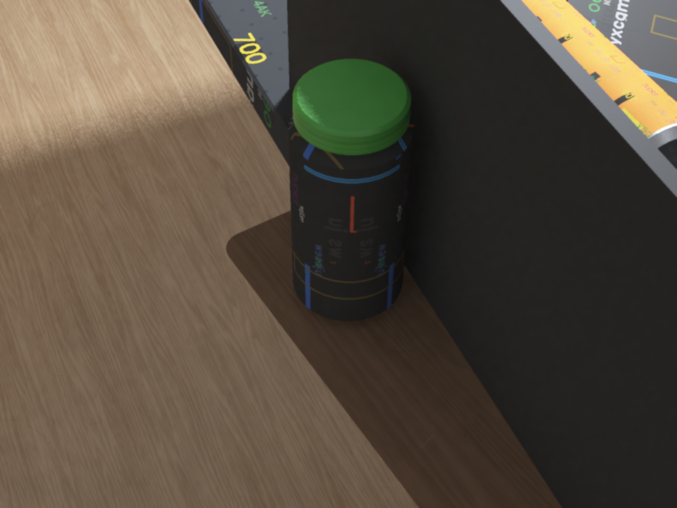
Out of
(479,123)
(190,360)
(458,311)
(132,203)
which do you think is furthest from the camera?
(132,203)

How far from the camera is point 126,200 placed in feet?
6.40

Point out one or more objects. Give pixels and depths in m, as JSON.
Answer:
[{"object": "jar", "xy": [350, 187], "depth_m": 0.563}]

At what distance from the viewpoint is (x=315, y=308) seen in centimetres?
63.8

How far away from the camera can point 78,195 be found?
6.418ft

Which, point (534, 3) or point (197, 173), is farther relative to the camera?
point (197, 173)

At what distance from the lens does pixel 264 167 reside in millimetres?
2003

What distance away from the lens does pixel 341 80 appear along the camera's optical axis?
0.57 meters

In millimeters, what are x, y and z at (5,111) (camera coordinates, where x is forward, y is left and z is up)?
(2092, 580, 249)

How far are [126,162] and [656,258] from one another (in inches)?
65.33

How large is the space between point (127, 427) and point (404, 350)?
109.1cm

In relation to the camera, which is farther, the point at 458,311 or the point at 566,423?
the point at 458,311

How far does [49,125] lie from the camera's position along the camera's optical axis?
2.07m

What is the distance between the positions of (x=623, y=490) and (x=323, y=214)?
0.19 m

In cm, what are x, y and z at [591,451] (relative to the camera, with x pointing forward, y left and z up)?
(52.1, -11.0, -8.6)

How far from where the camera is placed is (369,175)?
0.56 m

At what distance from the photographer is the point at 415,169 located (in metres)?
0.61

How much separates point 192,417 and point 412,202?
1.09m
